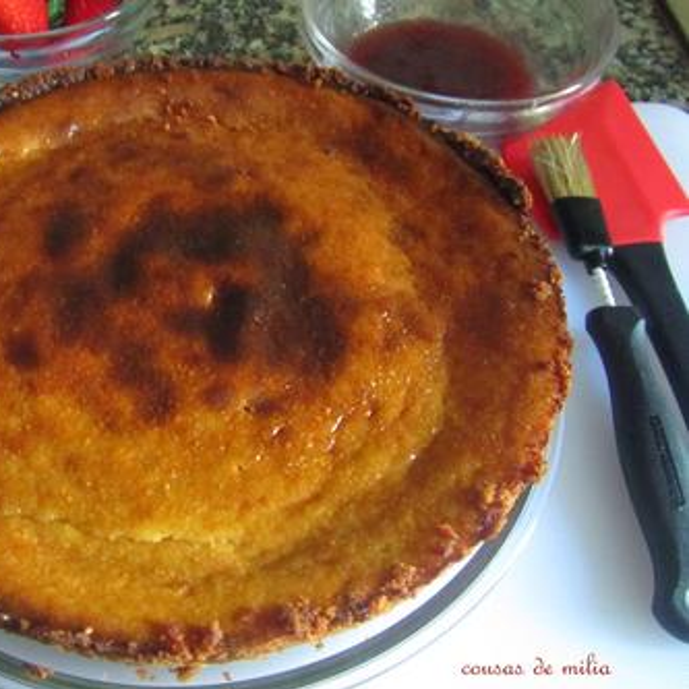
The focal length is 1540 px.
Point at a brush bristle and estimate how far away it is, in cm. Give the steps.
Position in the image: (561, 168)
Edges: (543, 139), (582, 197)
Apparent size = √((582 - 543)² + (197 - 139)²) = 70 px
True size ≈ 2.7 cm
Depth = focal length × true size / apparent size = 1540 × 2.7 / 70 = 59.4 cm
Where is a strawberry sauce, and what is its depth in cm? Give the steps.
Position in the image: (443, 61)
Edges: (354, 42), (532, 77)
Apparent size = √((532 - 354)² + (77 - 42)²) = 181 px
True size ≈ 7.6 cm
Depth = focal length × true size / apparent size = 1540 × 7.6 / 181 = 64.7 cm
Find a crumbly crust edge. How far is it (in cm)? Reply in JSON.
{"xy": [164, 636], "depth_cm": 44.8}
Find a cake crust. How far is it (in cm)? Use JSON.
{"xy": [193, 390], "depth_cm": 49.0}
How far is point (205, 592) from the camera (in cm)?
46.1
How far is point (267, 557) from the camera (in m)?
0.47
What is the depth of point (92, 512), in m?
0.47
